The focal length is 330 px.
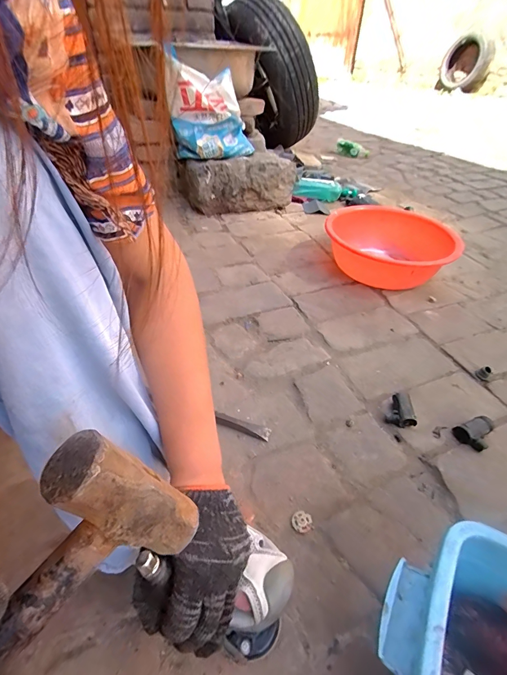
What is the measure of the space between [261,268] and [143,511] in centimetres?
86.4

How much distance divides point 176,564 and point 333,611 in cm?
24.7

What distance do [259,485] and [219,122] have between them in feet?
3.82

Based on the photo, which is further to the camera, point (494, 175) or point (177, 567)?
point (494, 175)

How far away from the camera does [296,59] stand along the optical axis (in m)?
1.50

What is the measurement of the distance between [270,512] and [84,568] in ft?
1.11

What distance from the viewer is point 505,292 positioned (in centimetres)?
91.1

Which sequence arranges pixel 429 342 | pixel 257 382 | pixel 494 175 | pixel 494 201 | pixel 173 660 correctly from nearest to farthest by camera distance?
pixel 173 660, pixel 257 382, pixel 429 342, pixel 494 201, pixel 494 175

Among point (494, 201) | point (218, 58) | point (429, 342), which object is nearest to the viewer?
point (429, 342)

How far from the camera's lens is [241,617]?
1.104ft

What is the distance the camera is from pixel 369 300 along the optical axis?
88.4 centimetres

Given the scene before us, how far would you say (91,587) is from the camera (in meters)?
0.41

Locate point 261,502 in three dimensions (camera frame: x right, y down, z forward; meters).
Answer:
(0.012, 0.240, 0.485)

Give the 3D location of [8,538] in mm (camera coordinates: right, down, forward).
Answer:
(-326, 268, 446)

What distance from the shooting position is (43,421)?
0.23 metres

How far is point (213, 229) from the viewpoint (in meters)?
1.17

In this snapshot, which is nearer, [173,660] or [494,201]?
[173,660]

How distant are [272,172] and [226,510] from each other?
47.28 inches

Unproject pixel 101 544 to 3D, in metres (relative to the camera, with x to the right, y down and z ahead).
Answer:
(-0.084, 0.115, 0.185)

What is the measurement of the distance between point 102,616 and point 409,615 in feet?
1.09

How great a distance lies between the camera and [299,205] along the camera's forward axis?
139.4 centimetres

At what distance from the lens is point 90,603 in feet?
1.30

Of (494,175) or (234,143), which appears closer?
(234,143)
